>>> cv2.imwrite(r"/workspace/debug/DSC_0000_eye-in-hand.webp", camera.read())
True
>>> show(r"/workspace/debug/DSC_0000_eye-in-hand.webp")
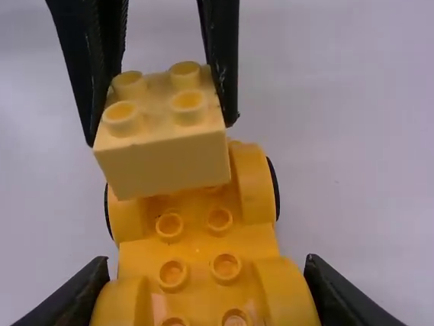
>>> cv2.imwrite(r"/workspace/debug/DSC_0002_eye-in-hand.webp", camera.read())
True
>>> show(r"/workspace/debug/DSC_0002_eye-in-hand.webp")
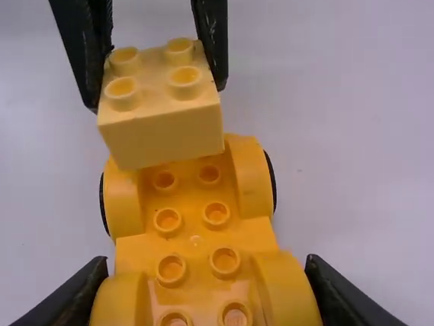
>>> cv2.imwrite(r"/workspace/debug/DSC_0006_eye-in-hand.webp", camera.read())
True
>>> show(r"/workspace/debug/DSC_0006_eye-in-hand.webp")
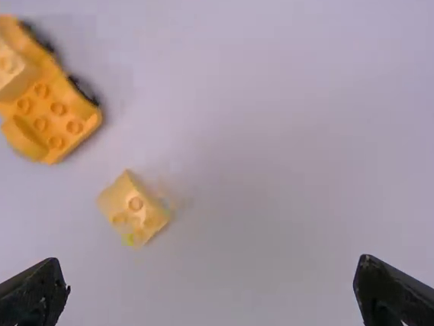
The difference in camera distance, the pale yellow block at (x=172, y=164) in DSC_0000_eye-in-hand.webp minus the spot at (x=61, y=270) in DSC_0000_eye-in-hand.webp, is -3.6 centimetres.
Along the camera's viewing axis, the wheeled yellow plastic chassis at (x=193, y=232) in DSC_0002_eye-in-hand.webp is 9.4 centimetres out.
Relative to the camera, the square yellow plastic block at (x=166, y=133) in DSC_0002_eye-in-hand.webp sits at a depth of 8.2 centimetres.
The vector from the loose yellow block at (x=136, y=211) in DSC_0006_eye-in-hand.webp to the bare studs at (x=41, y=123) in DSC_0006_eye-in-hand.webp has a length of 8.4 centimetres.
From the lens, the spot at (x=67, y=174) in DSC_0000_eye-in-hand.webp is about 14.7 centimetres away.
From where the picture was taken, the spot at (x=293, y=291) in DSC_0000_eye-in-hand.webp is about 7.4 centimetres away.
